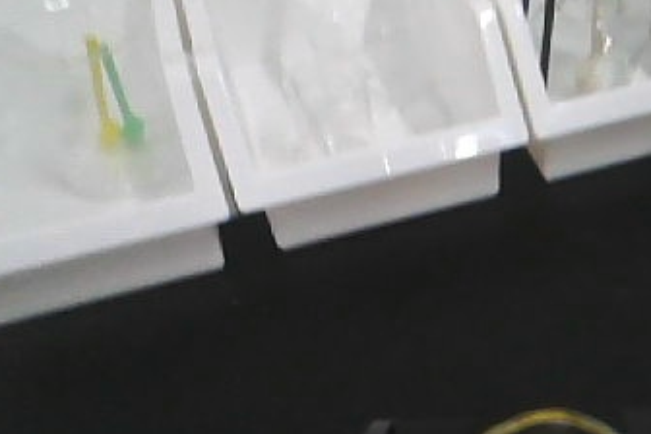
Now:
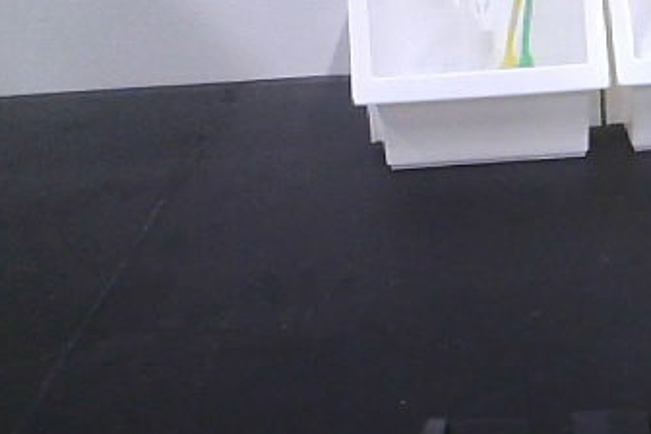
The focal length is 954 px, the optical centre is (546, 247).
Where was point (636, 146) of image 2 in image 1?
[282, 246]
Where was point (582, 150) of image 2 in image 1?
[216, 264]
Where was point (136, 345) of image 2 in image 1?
out of view
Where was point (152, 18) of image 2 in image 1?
out of view
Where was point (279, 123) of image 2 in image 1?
out of view
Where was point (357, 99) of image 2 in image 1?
out of view
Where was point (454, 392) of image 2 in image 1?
out of view
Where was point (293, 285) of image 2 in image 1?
out of view
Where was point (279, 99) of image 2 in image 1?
out of view
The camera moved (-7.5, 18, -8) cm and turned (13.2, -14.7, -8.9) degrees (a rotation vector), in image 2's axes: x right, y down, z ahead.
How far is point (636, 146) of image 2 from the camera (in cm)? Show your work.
Same point in image 1: (282, 246)
Lens distortion: small
With the camera's turn undone = (282, 246) rotated by (-13.2, 14.7, 8.9) degrees = (516, 444)
Parallax in y = 444 − 146 = 298 px
Pixels from centre = 444 − 247 = 197 px
Depth = (focal length × move down − pixels from centre × move ahead) / parallax = (954 × 18 − 197 × (-8)) / 298 = (17172 − (-1576)) / 298 = 18748 / 298 = 62.9 cm
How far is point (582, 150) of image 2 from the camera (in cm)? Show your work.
Same point in image 1: (216, 264)
Lens distortion: small
With the camera's turn undone = (216, 264) rotated by (-13.2, 14.7, 8.9) degrees = (453, 450)
Parallax in y = 450 − 150 = 300 px
Pixels from centre = 450 − 247 = 203 px
Depth = (focal length × move down − pixels from centre × move ahead) / parallax = (954 × 18 − 203 × (-8)) / 300 = (17172 − (-1624)) / 300 = 18796 / 300 = 62.7 cm
